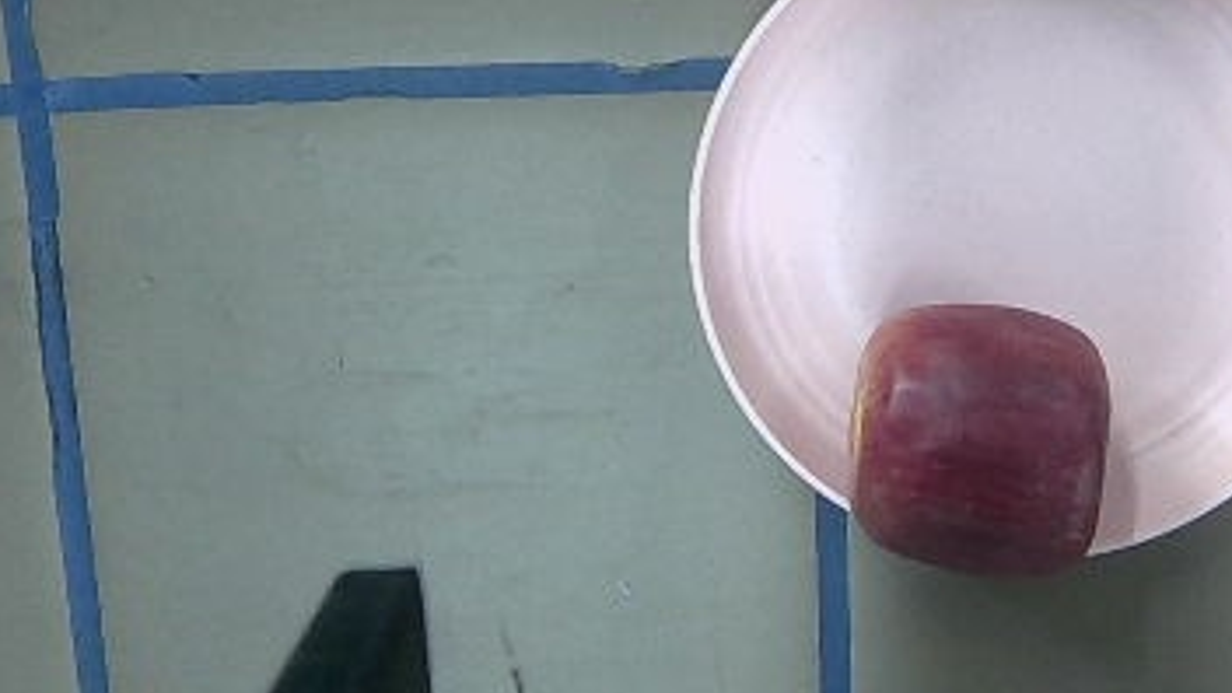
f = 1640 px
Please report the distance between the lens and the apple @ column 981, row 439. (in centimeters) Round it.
43 cm
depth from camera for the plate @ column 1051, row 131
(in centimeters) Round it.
48 cm
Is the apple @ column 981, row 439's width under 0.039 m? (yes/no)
no
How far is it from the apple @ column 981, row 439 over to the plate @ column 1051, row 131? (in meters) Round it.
0.10 m
